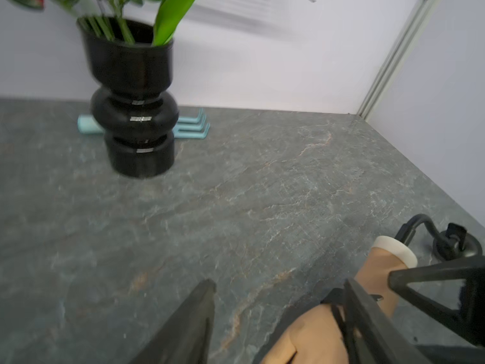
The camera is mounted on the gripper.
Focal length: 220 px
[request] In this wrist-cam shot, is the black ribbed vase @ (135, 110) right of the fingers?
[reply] no
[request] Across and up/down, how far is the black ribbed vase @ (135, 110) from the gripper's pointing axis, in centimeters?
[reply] The in-plane displacement from the gripper axis to the black ribbed vase @ (135, 110) amounts to 17.3 cm to the left and 2.7 cm up.
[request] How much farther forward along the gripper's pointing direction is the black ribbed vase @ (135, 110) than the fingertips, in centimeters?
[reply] Only counting the approach direction, the black ribbed vase @ (135, 110) is forward of the fingertip plane by 20.9 cm.
